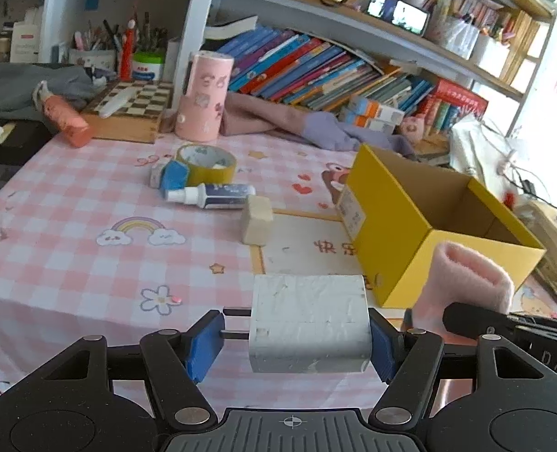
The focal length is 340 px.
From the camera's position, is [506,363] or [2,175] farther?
[2,175]

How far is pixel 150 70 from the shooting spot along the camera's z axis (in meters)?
0.740

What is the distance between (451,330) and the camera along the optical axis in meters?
0.173

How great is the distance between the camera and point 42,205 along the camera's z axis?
0.362 m

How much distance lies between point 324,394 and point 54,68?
0.822 m

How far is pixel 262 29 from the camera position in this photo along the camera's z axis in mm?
737

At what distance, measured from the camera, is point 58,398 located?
0.058m

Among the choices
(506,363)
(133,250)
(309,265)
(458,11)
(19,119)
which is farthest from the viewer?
(458,11)

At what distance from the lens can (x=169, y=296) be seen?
31.7 centimetres

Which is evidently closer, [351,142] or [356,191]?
[356,191]

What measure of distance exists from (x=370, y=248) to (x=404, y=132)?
0.555 meters

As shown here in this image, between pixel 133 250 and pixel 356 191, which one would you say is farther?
pixel 356 191

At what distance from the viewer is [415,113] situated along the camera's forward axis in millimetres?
898

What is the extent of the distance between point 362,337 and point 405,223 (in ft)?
0.866

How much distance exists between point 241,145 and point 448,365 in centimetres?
61.5

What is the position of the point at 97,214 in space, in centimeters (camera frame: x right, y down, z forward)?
(-22.3, -1.5, 38.1)

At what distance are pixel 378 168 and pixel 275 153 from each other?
27.5 cm

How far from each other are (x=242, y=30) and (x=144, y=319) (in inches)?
26.40

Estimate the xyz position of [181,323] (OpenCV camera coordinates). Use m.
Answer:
(-0.089, 0.088, 0.295)

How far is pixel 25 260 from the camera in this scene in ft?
0.945

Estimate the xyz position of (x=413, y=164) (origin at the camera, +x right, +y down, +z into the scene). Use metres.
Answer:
(0.214, -0.098, 0.512)

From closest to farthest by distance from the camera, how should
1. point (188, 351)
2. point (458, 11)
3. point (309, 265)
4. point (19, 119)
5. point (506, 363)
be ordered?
point (506, 363)
point (188, 351)
point (309, 265)
point (19, 119)
point (458, 11)

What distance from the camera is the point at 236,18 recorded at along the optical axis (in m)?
0.856
